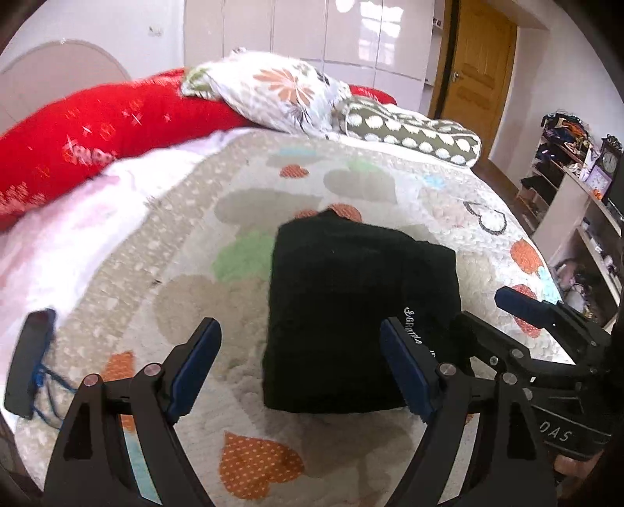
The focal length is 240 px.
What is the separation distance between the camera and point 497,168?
6.687 feet

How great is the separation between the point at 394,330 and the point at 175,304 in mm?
202

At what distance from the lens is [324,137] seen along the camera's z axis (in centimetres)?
55.6

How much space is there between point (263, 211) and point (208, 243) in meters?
0.090

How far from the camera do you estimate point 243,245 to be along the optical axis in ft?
0.911

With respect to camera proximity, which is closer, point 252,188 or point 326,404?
point 326,404

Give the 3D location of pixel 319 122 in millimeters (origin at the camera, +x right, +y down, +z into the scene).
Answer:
(53, -359, 580)

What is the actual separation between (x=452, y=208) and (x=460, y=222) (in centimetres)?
3.5

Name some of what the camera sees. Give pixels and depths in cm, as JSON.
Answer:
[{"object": "folded black fabric pants", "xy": [359, 312], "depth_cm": 17.0}]

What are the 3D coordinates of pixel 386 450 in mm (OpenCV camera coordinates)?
(66, 148, 130)

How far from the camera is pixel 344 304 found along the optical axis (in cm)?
17.2

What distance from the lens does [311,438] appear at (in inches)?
5.48

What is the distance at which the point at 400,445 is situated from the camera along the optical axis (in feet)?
0.429

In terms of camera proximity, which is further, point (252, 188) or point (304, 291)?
point (252, 188)

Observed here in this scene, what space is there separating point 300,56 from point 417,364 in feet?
7.099

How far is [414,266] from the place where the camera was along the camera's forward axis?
204 millimetres

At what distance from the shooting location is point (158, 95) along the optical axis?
0.417 meters

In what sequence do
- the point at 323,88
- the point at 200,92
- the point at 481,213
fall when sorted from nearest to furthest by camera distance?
the point at 481,213 < the point at 200,92 < the point at 323,88
